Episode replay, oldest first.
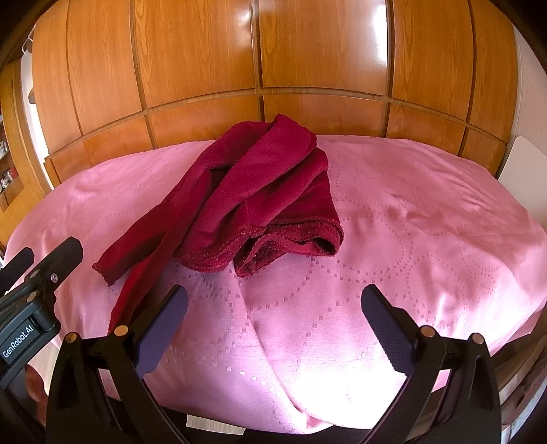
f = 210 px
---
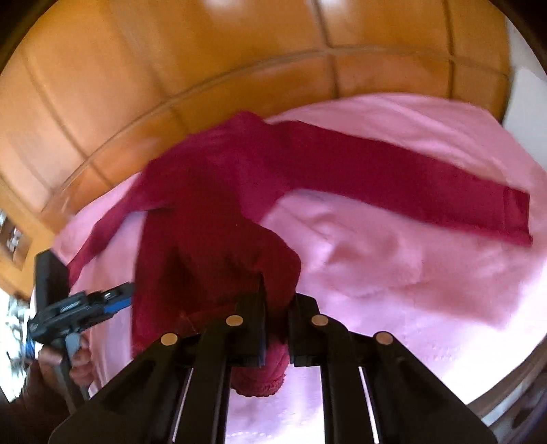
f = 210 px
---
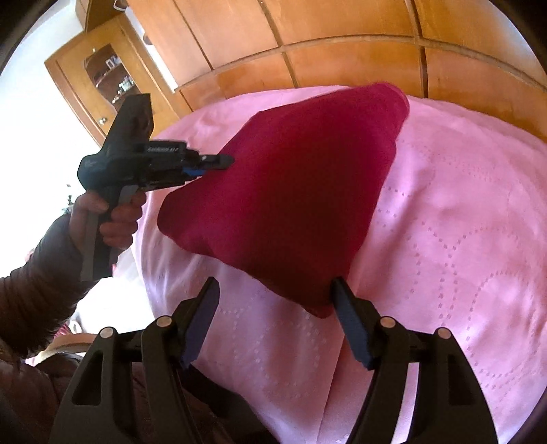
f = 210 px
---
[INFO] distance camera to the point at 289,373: 12.2 cm
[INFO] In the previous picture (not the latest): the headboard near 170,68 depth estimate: 34.5 cm
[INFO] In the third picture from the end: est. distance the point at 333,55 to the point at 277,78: 18.8 cm
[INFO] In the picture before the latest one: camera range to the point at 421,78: 35.5 cm
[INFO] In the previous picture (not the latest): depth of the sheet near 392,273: 19.6 cm
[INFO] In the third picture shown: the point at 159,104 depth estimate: 170.7 cm
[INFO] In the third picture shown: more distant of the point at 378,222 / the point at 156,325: the point at 378,222
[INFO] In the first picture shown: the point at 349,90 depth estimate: 52.1 cm
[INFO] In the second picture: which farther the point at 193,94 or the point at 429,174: the point at 193,94
